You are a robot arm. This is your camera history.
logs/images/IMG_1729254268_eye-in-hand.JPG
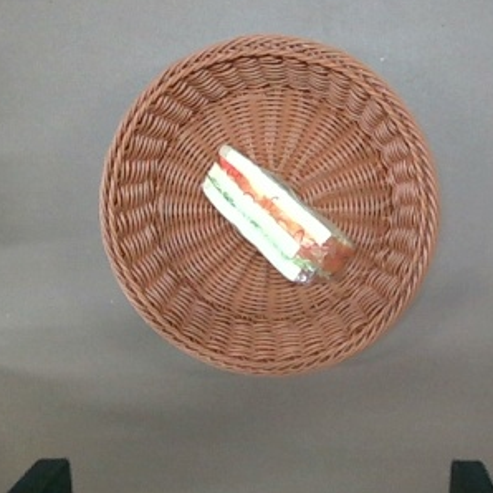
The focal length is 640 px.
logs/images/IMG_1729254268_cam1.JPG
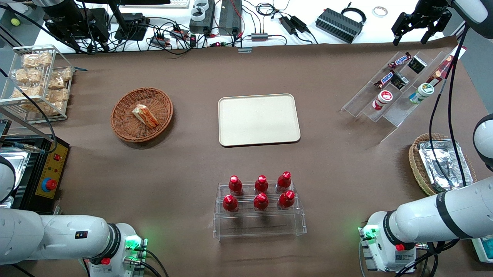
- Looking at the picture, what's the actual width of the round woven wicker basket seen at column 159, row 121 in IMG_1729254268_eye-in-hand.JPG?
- 29.1 cm
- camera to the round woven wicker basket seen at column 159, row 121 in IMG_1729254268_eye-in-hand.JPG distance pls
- 56.0 cm
